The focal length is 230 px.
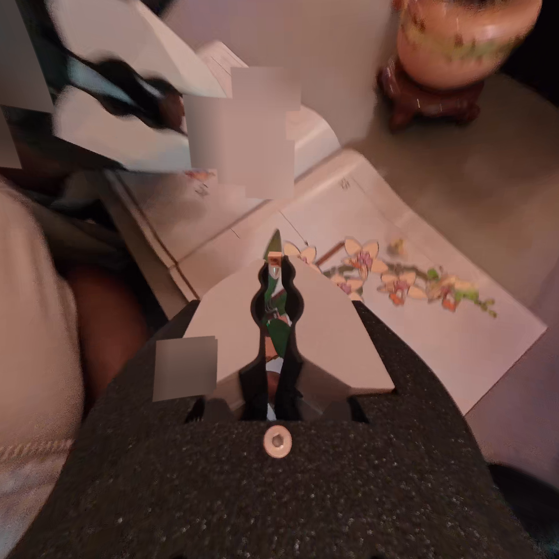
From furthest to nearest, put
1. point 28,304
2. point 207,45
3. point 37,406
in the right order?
1. point 207,45
2. point 28,304
3. point 37,406

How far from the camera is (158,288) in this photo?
17.5 cm

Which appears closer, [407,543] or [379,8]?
[407,543]

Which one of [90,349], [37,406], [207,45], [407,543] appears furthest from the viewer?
[207,45]

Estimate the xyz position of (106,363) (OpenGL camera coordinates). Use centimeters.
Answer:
(-11.6, -5.6, -15.7)

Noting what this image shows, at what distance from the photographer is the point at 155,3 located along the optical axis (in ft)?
0.889

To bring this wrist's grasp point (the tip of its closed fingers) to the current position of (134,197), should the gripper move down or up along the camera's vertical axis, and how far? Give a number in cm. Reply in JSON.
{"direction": "up", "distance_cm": 6.0}

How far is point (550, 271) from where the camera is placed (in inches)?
6.46

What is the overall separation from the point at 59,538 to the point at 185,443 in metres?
0.021

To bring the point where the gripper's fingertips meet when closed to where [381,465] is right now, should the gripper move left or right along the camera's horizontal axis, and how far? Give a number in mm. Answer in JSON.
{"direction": "right", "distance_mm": 22}

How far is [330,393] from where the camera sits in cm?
6.5

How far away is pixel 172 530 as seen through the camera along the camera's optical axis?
38 millimetres

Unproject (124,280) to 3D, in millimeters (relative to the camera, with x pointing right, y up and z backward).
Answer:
(-132, -1, -200)

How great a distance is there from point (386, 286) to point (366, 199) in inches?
2.88

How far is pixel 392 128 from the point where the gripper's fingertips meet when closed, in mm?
167

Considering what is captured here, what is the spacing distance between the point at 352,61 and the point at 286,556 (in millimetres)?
343

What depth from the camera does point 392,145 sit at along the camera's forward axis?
20.5cm

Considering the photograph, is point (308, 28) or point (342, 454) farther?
point (308, 28)

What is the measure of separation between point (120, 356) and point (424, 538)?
0.183 meters

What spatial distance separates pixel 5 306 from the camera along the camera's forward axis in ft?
0.385

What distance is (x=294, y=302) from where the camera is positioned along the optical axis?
0.324 feet

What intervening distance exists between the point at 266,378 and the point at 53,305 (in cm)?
13.8

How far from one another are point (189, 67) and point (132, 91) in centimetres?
5.9

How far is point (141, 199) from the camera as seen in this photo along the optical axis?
200mm

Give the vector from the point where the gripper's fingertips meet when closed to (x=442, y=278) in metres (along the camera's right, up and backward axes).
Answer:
(0.118, -0.010, -0.024)

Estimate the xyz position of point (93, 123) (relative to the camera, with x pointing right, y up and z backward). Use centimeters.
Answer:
(-9.6, 8.1, -12.1)

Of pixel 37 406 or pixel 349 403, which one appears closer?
pixel 349 403
